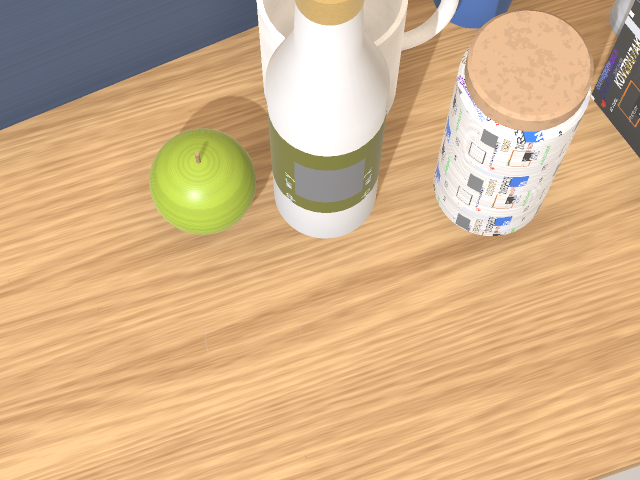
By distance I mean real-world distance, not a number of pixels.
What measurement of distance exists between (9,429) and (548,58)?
0.35m

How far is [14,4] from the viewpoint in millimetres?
623

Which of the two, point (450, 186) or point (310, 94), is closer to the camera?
point (310, 94)

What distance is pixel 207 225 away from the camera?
0.67 meters

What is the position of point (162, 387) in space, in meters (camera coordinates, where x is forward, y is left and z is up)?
(0.672, 0.087, -0.082)

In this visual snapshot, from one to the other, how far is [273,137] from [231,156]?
0.186 ft

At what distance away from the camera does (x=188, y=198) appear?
2.158 feet

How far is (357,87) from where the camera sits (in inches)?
21.87

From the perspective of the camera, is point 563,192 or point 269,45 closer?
point 269,45

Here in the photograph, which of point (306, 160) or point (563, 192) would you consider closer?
point (306, 160)

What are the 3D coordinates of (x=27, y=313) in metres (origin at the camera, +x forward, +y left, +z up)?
(0.686, 0.165, -0.041)

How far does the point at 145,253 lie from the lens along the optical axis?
699 mm

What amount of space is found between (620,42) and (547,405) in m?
0.20

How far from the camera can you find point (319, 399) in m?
0.67

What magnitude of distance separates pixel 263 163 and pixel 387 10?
11.5 cm

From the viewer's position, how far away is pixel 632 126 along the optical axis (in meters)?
0.71

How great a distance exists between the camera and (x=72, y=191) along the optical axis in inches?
28.04
